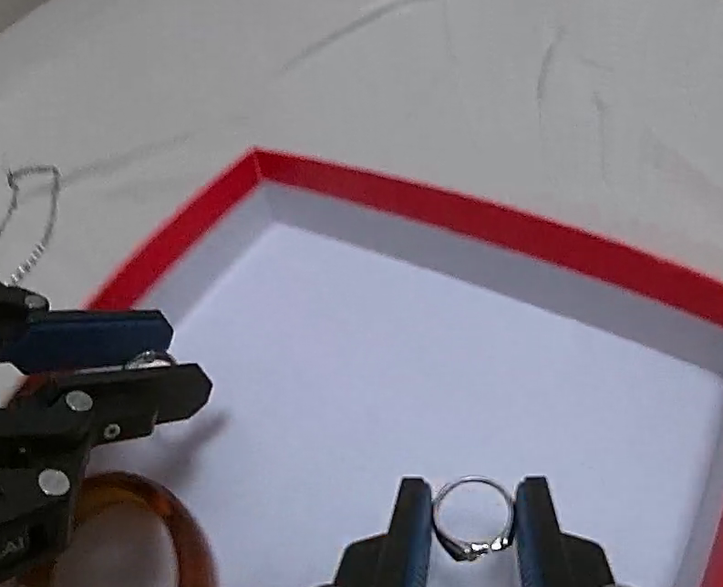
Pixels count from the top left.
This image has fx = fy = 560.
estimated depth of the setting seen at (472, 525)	14 centimetres
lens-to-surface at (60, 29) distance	65 centimetres
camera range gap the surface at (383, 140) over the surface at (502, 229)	11 centimetres
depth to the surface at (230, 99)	35 centimetres
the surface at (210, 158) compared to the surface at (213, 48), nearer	the surface at (210, 158)
